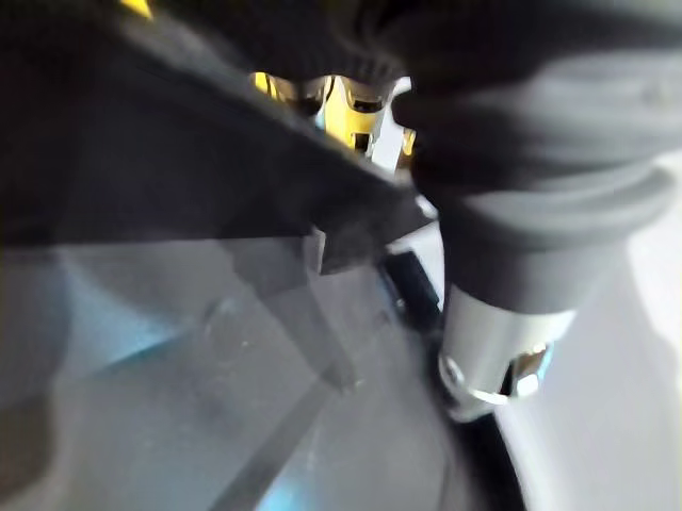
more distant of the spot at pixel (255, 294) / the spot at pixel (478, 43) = spot at pixel (255, 294)
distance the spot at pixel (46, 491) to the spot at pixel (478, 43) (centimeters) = 10.4
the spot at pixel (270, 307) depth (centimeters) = 8.7
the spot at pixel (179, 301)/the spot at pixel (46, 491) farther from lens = spot at pixel (179, 301)
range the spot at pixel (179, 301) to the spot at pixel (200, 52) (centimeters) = 5.2
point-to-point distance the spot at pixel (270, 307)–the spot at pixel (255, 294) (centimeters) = 0.5
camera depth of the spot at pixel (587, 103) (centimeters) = 5.1
